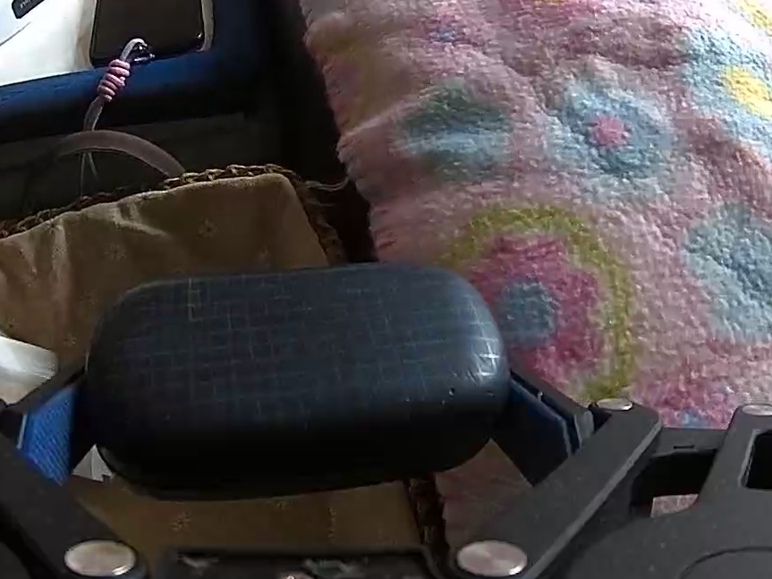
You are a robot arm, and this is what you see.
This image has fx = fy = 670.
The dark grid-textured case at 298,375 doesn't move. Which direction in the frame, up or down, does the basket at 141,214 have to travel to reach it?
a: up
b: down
b

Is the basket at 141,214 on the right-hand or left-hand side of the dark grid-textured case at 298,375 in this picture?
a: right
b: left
b

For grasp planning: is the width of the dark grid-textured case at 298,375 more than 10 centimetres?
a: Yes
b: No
b

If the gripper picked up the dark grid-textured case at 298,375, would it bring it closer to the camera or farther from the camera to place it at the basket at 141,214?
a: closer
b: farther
b

